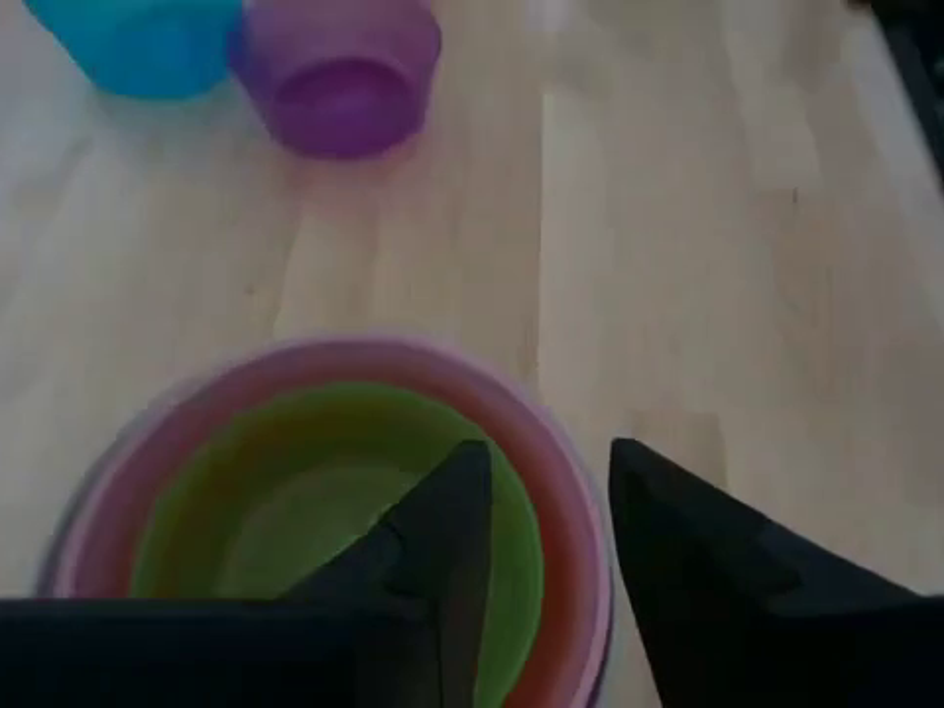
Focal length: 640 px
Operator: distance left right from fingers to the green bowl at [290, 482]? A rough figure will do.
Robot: Left 8 centimeters
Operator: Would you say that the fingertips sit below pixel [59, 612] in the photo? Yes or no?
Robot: No
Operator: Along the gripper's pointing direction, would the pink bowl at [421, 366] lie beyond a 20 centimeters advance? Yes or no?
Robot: No
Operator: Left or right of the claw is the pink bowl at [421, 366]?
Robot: Left
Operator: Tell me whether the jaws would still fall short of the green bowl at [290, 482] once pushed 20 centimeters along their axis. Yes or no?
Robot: No
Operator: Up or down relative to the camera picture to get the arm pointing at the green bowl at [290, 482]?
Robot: Down
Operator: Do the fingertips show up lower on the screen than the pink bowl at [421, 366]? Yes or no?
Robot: Yes
